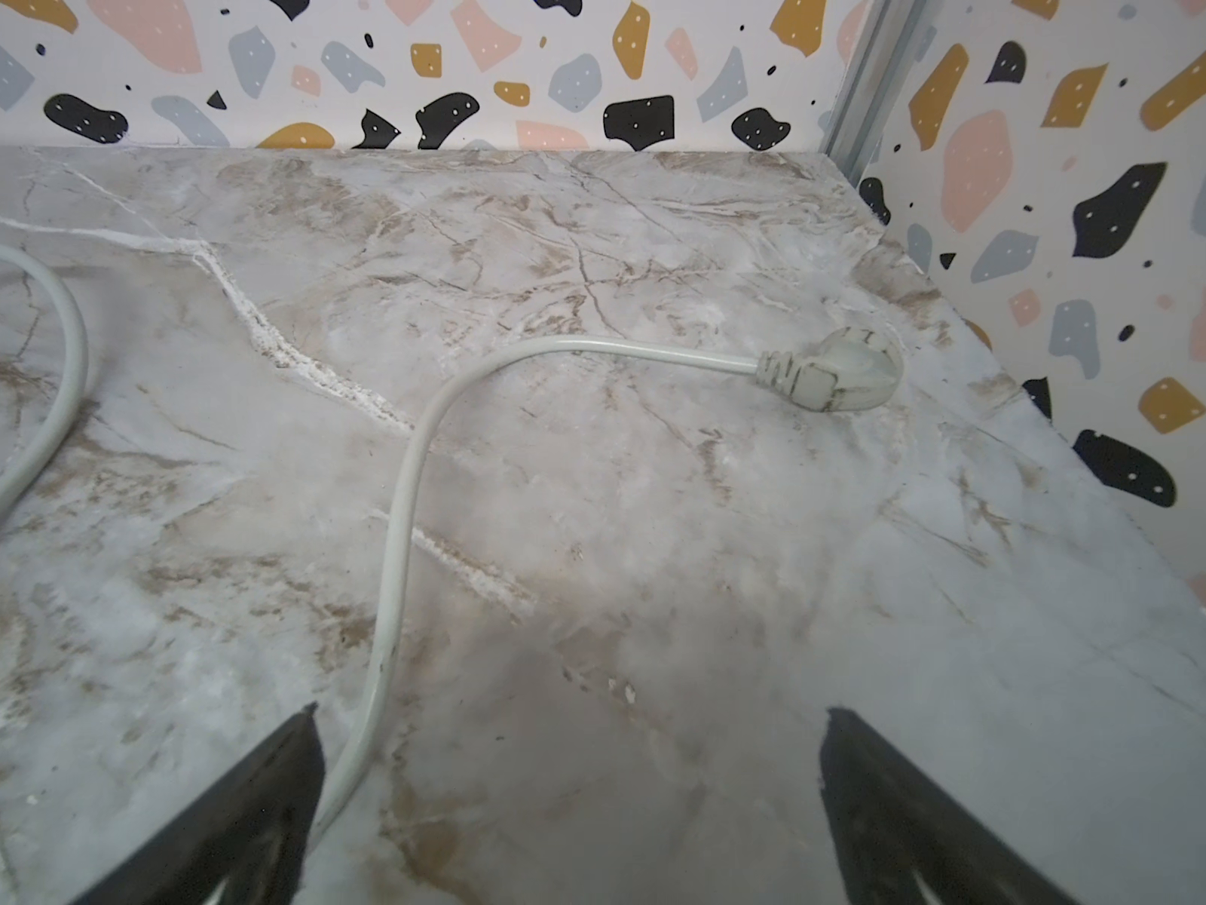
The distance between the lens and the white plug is 8.0 inches.
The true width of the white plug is 1.1 inches.
